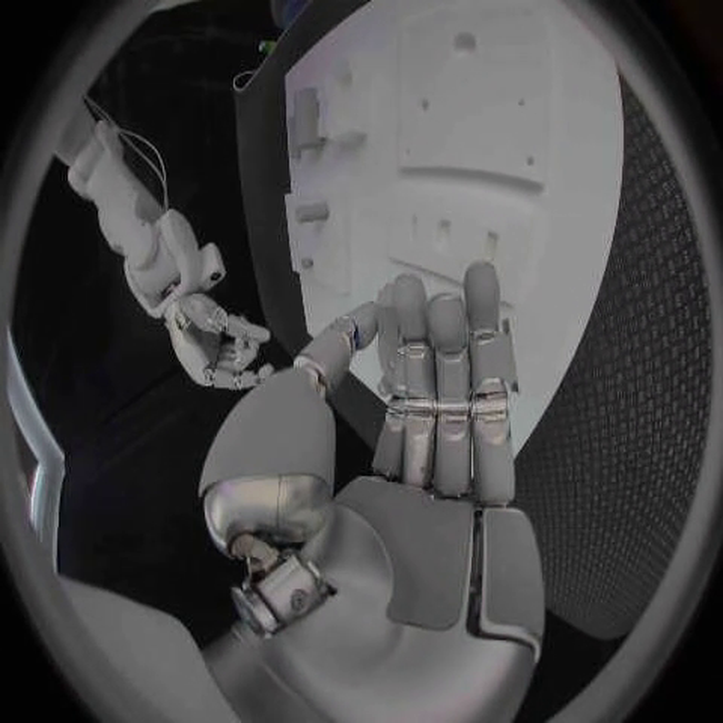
Operator: The spot at (386,187) — depth? Use centimeters. Tell me briefly.
Robot: I'd estimate 16.0 centimetres.
Operator: what depth is the spot at (452,175) at
Use centimeters. Tell me briefly.
Robot: The camera is 11.8 centimetres from the spot at (452,175).
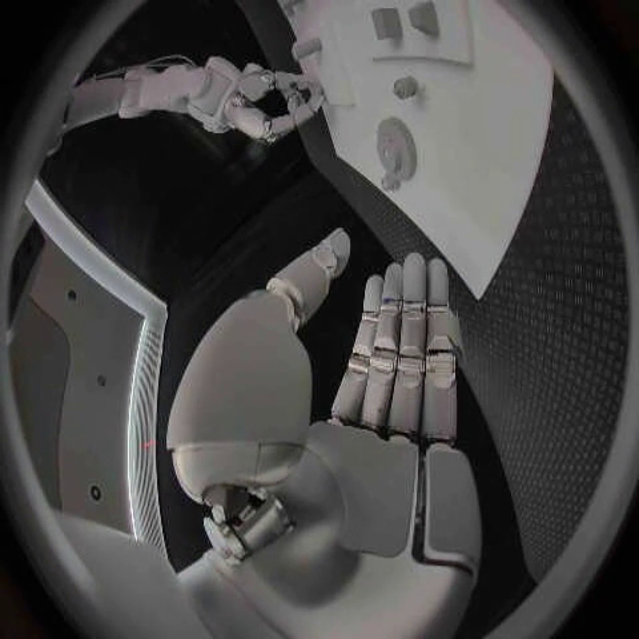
Operator: The spot at (467,246) — depth? Use centimeters. Tell me briefly.
Robot: I'd estimate 14.4 centimetres.
Operator: what depth is the spot at (412,173) at
Use centimeters. Tell me briefly.
Robot: The camera is 16.5 centimetres from the spot at (412,173).
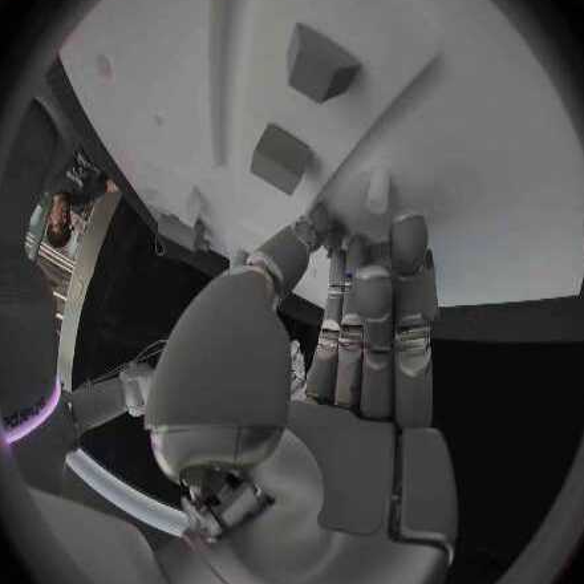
Operator: The spot at (244,116) — depth? Use centimeters. Tell me briefly.
Robot: I'd estimate 6.9 centimetres.
Operator: what depth is the spot at (347,105) at
Use centimeters. Tell me briefly.
Robot: The camera is 5.0 centimetres from the spot at (347,105).
